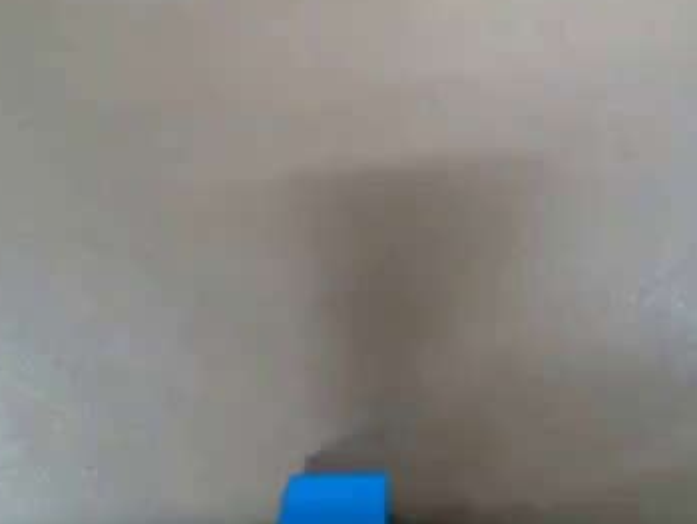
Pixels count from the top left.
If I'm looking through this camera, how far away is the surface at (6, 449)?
0.156 meters.
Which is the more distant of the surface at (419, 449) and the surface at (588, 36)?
The surface at (419, 449).
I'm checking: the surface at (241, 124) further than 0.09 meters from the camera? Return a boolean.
True
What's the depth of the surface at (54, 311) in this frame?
0.146 meters.
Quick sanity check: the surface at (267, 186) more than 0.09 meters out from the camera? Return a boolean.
True
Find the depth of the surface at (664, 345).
0.139 meters.
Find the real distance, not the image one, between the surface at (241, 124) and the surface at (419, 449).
0.070 meters.
